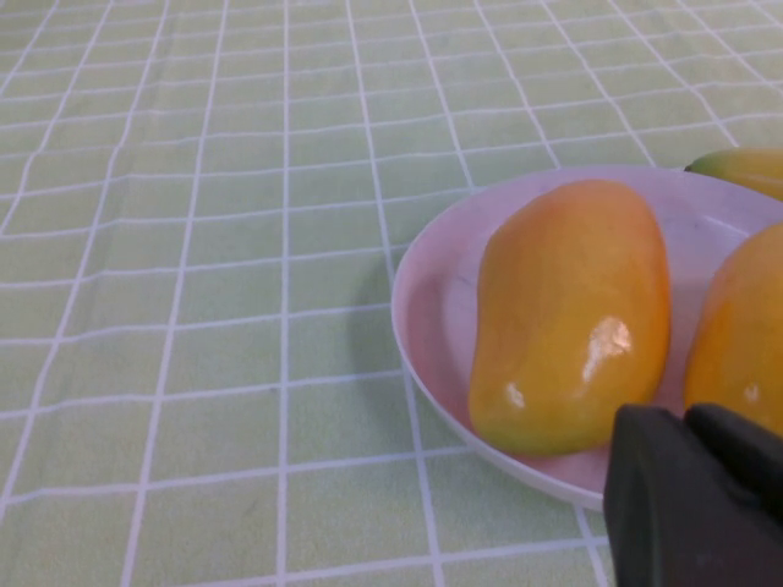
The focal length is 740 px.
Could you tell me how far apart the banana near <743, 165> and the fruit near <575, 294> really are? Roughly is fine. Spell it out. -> sixteen centimetres
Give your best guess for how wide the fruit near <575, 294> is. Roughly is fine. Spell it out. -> six centimetres
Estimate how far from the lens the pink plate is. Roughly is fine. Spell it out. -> thirty-four centimetres
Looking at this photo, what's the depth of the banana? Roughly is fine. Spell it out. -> thirty-four centimetres
